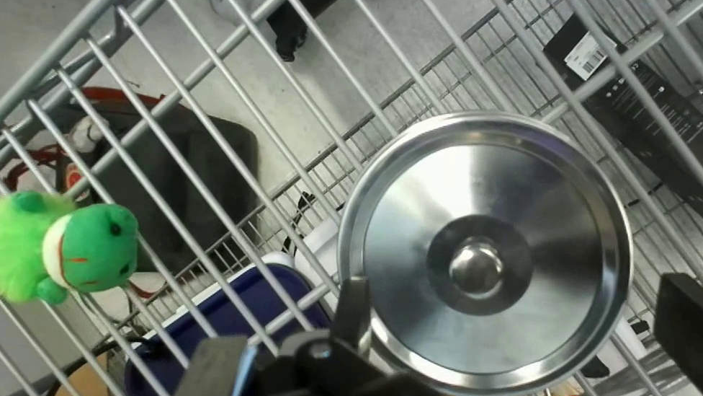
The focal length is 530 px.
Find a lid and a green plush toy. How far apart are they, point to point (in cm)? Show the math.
Lid: pixel (421, 298), depth ~ 19.7 cm
Green plush toy: pixel (61, 247), depth ~ 21.3 cm
Gap in the image plane ~ 14.6 cm
Depth gap = 21.3 - 19.7 = 1.6 cm
Distance = sqrt(gap in the image plane**2 + depth gap**2) = sqrt(14.6**2 + 1.6**2) = 14.7 cm
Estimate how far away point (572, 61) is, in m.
0.627
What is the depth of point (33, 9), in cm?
99.3
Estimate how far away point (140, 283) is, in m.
1.054
